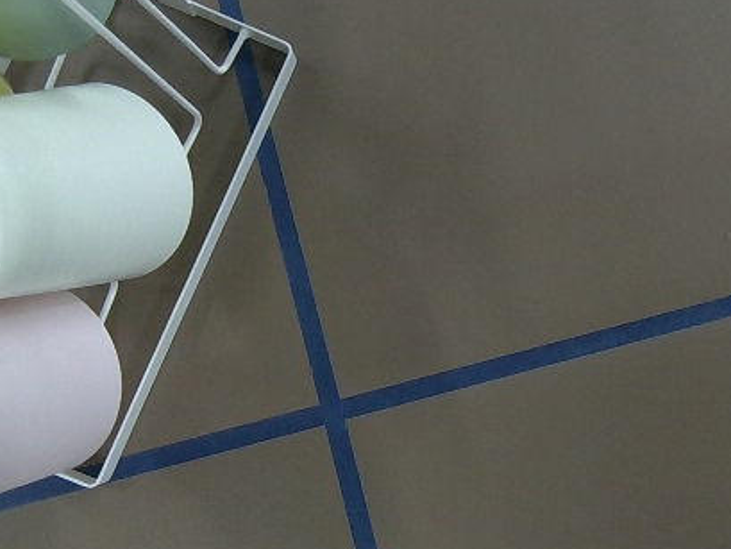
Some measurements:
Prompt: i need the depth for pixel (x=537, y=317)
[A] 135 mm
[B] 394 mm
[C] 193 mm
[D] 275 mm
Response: [B] 394 mm

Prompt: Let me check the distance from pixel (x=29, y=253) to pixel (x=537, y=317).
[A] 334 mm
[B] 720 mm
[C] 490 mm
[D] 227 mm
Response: [D] 227 mm

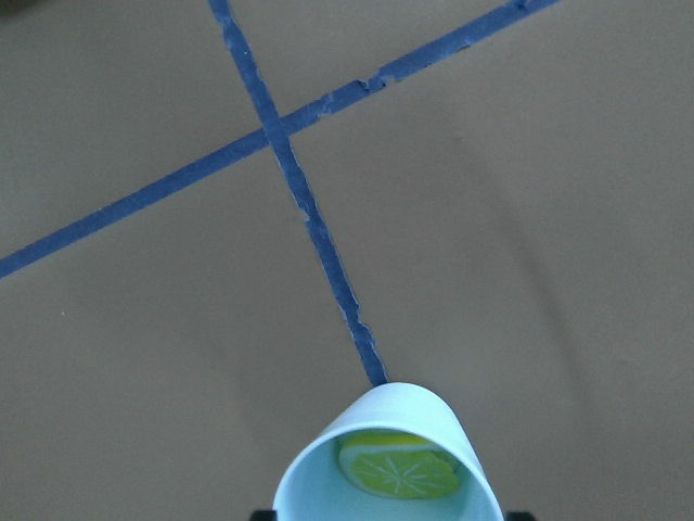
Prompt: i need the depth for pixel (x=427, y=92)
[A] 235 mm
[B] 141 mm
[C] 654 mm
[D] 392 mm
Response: [A] 235 mm

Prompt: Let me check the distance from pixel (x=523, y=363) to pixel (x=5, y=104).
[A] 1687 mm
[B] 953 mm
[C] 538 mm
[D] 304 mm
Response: [D] 304 mm

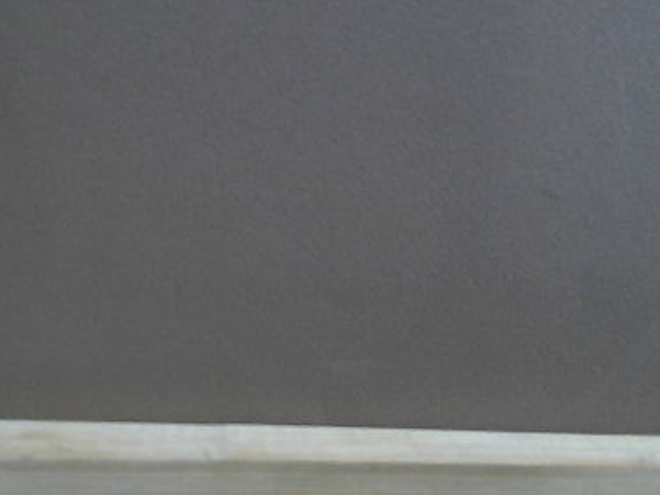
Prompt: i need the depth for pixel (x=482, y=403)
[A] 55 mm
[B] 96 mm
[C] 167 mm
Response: [C] 167 mm

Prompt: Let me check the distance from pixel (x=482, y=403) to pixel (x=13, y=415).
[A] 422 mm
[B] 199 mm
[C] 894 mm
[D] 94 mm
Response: [D] 94 mm

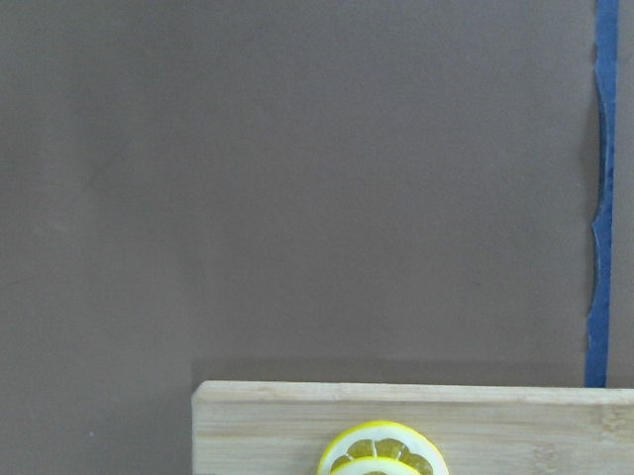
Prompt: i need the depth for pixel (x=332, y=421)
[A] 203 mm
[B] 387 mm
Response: [A] 203 mm

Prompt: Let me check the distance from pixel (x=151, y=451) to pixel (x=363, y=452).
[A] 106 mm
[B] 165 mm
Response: [A] 106 mm

